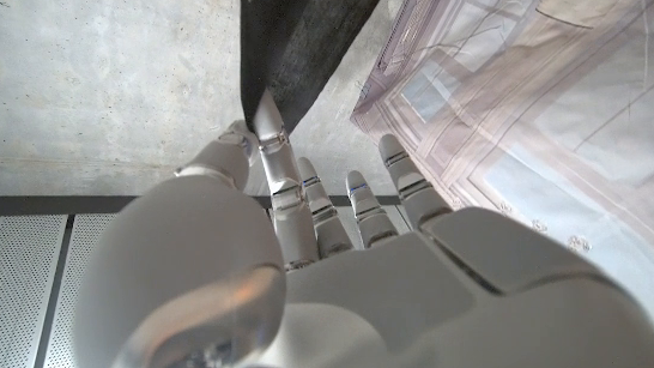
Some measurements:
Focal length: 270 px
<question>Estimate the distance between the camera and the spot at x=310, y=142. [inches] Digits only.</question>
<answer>51.2</answer>
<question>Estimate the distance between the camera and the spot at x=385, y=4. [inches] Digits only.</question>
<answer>37.8</answer>
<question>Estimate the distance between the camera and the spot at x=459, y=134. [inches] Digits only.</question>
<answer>24.4</answer>
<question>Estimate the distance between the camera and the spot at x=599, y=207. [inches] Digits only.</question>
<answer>17.0</answer>
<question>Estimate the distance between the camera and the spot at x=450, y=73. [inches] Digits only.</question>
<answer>27.1</answer>
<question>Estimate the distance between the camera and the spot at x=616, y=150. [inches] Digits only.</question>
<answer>16.3</answer>
